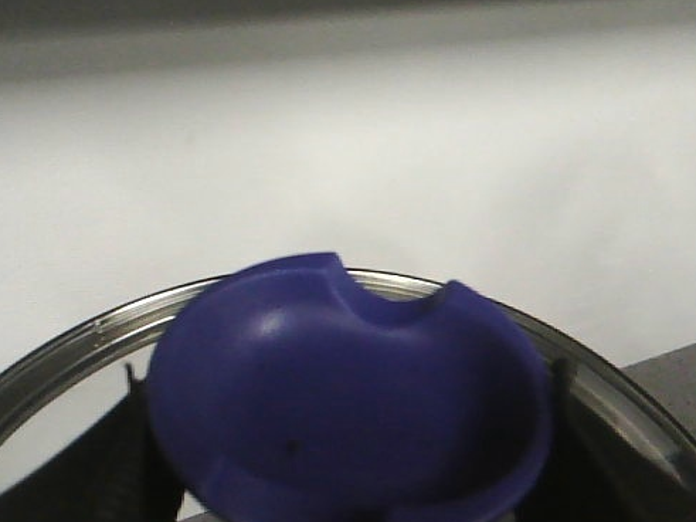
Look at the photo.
[request] what depth is the spot at pixel 587,331 at
Use millimetres.
[reply] Close to 487 mm.
[request] what depth is the spot at pixel 299,20 at
Use millimetres.
[reply] Close to 292 mm.
[request] what depth is the spot at pixel 105,77 at
Use millimetres.
[reply] Close to 270 mm.
[request] what depth is the spot at pixel 308,502 at
Use millimetres.
[reply] Close to 96 mm.
[request] what depth is the spot at pixel 342,251 at
Use millimetres.
[reply] Close to 363 mm.
[request] what depth is the spot at pixel 281,229 at
Use millimetres.
[reply] Close to 340 mm.
[request] What distance separates the spot at pixel 413,84 from the spot at pixel 299,20? Use millimetres.
[reply] Roughly 67 mm in a straight line.
